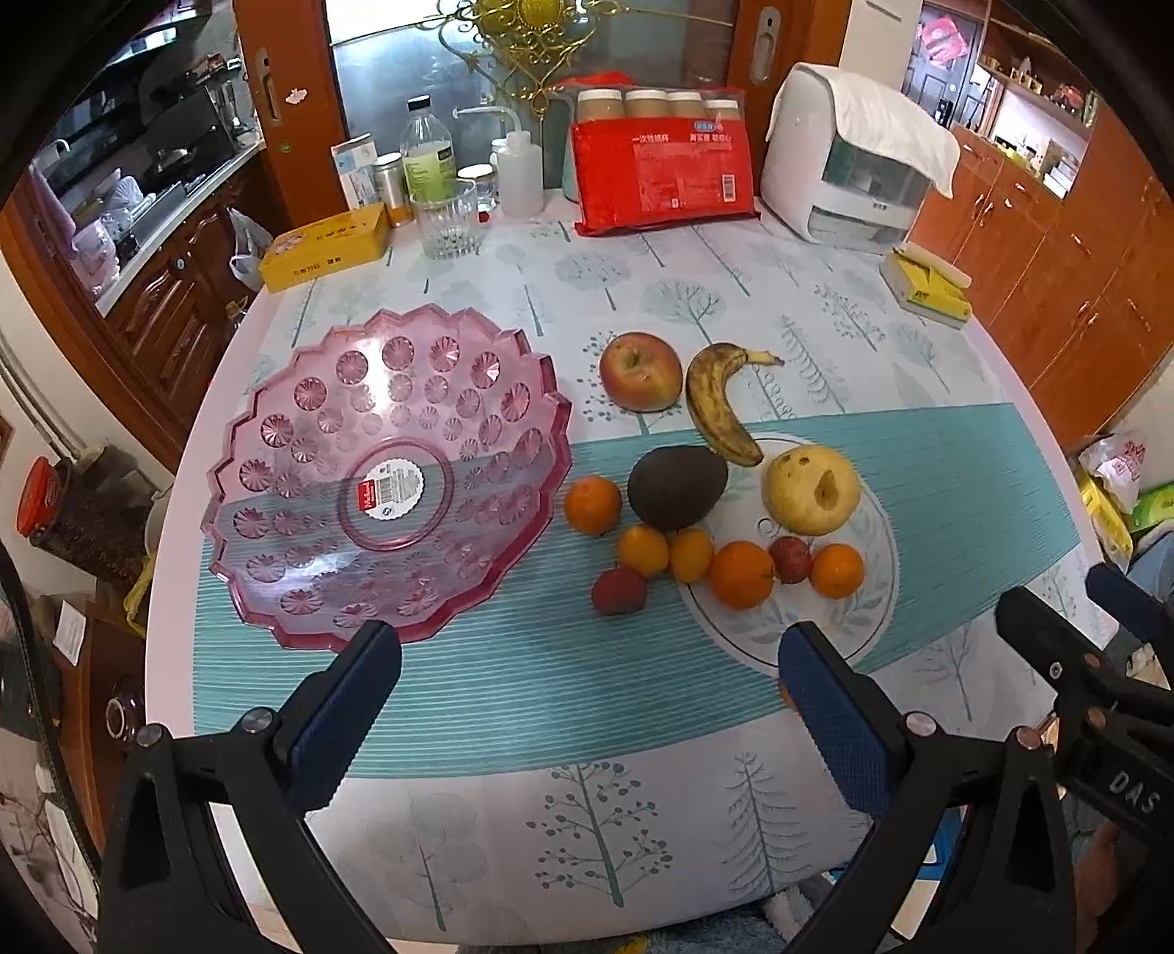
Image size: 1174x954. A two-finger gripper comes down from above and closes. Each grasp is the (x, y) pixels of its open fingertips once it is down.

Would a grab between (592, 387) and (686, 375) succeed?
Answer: Yes

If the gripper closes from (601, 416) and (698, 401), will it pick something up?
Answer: No

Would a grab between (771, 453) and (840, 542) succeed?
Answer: Yes

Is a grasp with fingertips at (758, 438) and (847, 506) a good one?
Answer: No

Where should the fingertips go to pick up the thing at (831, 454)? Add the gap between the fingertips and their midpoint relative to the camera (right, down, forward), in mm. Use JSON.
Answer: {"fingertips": [[765, 454], [849, 536]], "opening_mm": 90, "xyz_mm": [166, -2, 307]}

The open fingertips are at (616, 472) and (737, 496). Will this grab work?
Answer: Yes

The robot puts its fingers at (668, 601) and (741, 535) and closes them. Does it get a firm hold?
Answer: Yes

